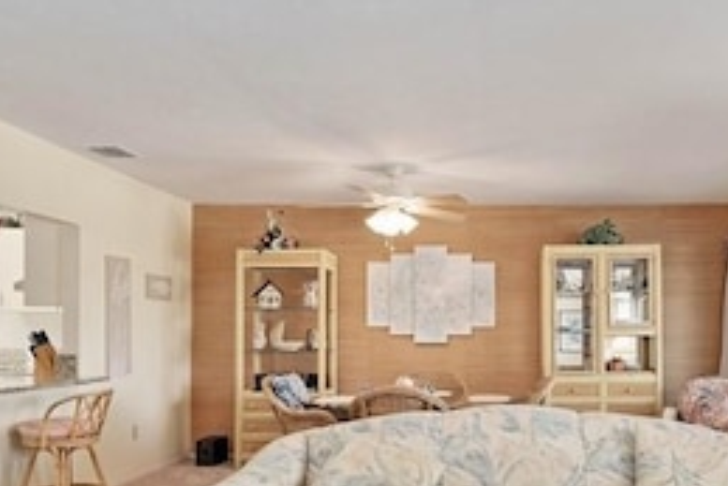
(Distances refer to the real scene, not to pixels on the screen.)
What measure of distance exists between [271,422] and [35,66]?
3.53m

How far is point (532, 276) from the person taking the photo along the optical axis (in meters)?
6.36

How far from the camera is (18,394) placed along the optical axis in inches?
178

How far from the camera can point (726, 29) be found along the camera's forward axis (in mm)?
2628

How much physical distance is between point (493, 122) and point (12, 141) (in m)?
2.74

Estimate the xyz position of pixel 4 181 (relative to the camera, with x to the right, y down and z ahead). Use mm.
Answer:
(-1943, -299, 4491)

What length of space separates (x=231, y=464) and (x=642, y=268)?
3.93 metres

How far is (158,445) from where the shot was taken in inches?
241

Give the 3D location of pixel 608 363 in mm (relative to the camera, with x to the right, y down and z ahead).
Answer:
(2162, 1072, 5930)

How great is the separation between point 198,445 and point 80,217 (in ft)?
7.15

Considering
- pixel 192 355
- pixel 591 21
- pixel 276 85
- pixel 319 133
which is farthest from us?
pixel 192 355

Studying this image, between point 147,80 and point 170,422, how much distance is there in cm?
360

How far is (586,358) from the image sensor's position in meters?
6.05

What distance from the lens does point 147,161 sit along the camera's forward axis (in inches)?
207

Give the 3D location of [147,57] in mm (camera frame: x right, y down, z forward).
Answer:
(-859, -746, 3319)

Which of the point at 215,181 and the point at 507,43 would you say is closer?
the point at 507,43

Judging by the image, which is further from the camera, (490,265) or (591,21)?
(490,265)

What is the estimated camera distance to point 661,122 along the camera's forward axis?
381 centimetres

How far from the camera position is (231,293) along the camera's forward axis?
6799 millimetres

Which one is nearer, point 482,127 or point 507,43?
point 507,43

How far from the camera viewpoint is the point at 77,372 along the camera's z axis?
5167 millimetres

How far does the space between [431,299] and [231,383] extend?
194cm

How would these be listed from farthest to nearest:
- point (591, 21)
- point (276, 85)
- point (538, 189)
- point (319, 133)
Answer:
point (538, 189)
point (319, 133)
point (276, 85)
point (591, 21)
